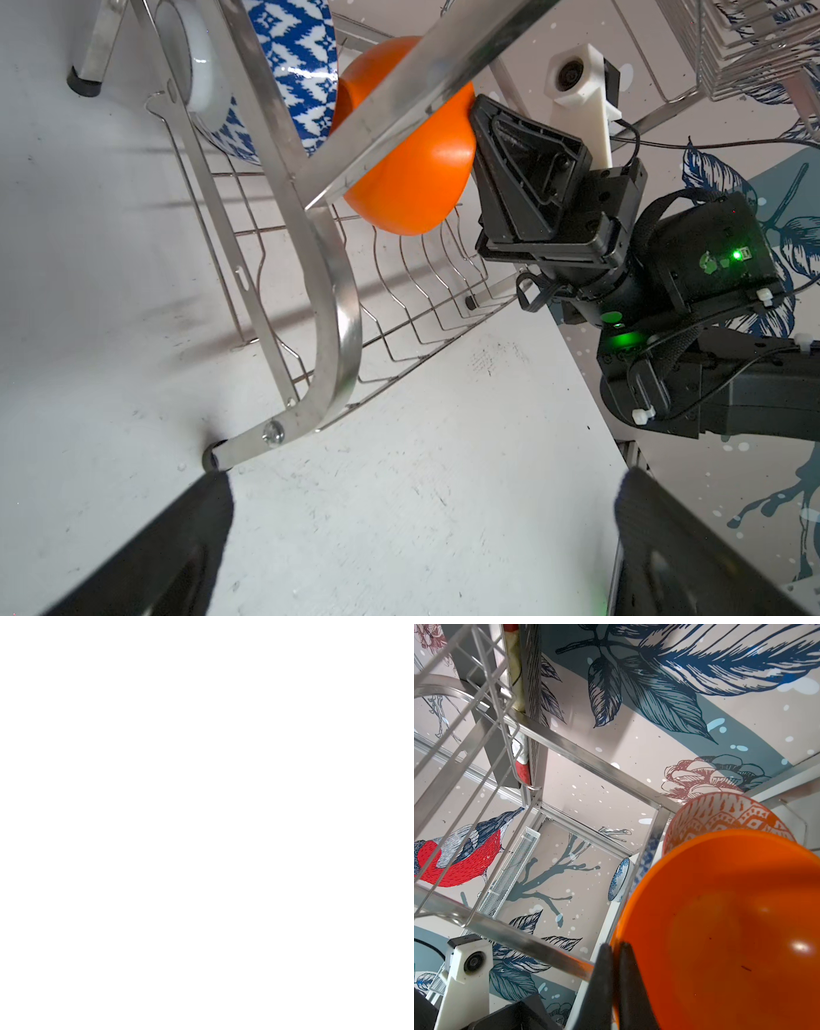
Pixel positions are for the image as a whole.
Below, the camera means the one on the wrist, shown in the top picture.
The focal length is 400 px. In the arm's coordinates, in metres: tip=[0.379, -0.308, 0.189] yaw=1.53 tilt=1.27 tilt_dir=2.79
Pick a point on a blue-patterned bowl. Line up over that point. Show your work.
Blue-patterned bowl: at (287, 36)
Spot straight below the gripper: (163, 548)
Error right in the image ≈ -0.058 m, after correcting for the viewing angle (in raw pixels, the point is right of the landing spot)
Error up in the image ≈ 0.172 m
Image right, in the arm's axes = (cos(yaw), sin(yaw)) = (cos(1.53), sin(1.53)) = (0.041, 0.999)
Image up, in the arm's axes = (-sin(yaw), cos(yaw)) = (-0.999, 0.041)
Move = error right * image right + error up * image up = -0.058 * (0.041, 0.999) + 0.172 * (-0.999, 0.041) = (-0.174, -0.051) m
Goal = tip + move = (0.379, -0.308) + (-0.174, -0.051) = (0.205, -0.359) m
Length of the move = sqrt((-0.174)^2 + (-0.051)^2) = 0.181 m
Lined up before moving (within 0.02 m)? 0.181 >= 0.02, so no
